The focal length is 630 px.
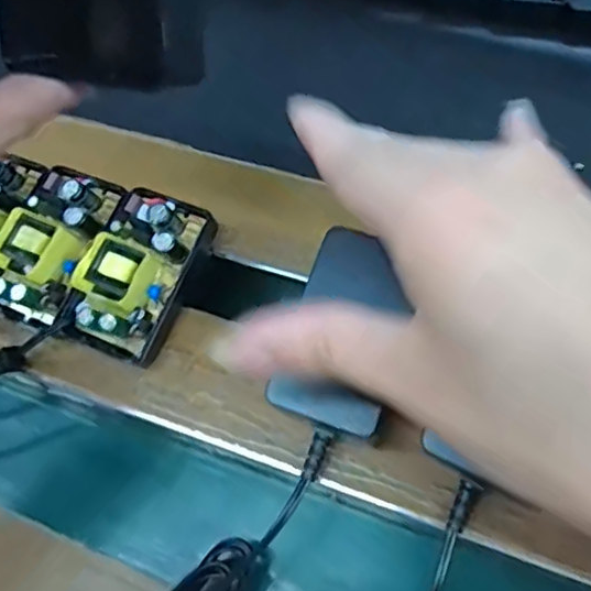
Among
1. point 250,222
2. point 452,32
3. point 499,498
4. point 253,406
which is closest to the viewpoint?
point 499,498

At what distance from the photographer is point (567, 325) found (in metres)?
0.127

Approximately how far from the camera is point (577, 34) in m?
0.368

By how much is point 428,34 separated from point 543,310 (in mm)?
308

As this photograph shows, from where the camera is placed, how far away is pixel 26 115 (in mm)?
206

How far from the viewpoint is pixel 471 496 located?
0.228 m

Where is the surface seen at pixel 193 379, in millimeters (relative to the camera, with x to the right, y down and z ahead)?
(-42, 34, 271)

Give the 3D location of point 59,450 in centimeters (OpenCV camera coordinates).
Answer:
(-13.5, 8.8, 38.9)

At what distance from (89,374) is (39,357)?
0.022m

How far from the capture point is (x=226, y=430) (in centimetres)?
26.4

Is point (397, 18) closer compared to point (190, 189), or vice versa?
point (190, 189)

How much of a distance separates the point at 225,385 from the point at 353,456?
0.059m

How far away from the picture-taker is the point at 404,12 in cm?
39.2

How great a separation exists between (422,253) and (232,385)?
0.486 ft

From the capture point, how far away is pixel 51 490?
15.41 inches

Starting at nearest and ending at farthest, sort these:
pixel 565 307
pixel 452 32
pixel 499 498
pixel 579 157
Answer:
pixel 565 307
pixel 499 498
pixel 579 157
pixel 452 32

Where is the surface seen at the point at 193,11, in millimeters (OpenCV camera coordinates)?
(-32, -88, 191)

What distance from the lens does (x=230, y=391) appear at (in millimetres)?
267

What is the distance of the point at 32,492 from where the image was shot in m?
0.388

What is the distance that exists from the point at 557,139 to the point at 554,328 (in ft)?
0.814

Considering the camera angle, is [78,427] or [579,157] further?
[78,427]

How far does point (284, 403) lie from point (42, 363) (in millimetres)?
117
